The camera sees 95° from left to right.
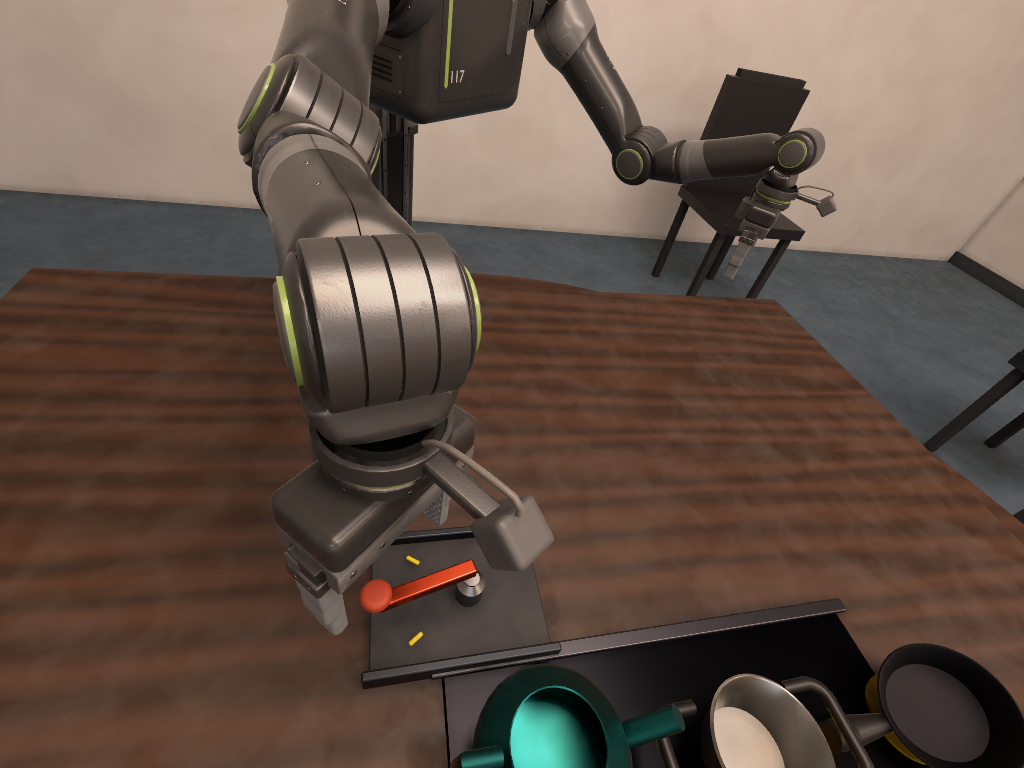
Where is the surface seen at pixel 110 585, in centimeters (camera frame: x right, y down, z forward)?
(-35.1, 17.6, 40.9)

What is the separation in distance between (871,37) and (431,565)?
3.44m

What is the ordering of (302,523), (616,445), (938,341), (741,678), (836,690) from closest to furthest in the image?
(302,523) → (741,678) → (836,690) → (616,445) → (938,341)

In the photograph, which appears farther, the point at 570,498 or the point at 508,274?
the point at 508,274

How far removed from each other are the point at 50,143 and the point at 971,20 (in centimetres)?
463.3

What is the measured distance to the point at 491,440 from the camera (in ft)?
1.97

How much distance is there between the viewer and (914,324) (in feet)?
9.15

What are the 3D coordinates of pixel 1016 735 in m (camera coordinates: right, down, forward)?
(0.415, 0.289, 0.384)

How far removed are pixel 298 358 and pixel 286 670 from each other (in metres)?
0.35

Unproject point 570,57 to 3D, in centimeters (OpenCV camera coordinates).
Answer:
(11.0, -61.6, 88.1)

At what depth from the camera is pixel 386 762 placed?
354 mm

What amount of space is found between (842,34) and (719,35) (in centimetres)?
69.3

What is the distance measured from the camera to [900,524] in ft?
2.01

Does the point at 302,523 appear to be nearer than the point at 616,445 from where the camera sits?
Yes

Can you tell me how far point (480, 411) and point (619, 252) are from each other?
2452mm

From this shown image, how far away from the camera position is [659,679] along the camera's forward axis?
423 millimetres

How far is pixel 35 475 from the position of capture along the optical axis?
18.42 inches

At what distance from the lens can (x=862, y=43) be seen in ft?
8.08

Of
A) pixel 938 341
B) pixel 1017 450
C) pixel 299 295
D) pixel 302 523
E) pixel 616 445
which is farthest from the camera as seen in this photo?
pixel 938 341

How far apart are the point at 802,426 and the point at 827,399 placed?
0.11 metres

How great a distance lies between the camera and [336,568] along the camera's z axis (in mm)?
222

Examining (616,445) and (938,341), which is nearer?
(616,445)

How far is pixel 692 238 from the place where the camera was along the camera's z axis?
311.6 centimetres
